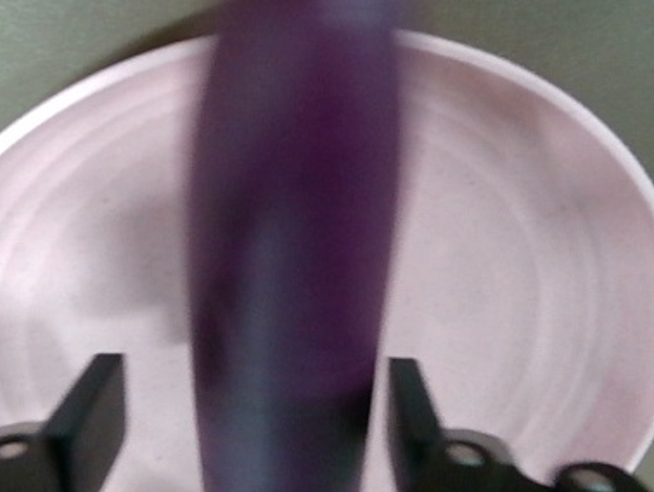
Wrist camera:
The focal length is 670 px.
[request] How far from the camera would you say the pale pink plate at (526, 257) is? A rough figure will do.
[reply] approximately 7 inches
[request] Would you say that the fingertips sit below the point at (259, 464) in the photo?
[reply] no
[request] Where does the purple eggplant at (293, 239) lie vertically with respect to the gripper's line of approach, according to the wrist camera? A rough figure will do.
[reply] up by 2 inches
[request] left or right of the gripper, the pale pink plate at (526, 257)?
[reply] right
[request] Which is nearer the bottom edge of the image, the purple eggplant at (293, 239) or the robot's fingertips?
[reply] the robot's fingertips
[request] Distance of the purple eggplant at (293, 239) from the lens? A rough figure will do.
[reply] approximately 5 inches
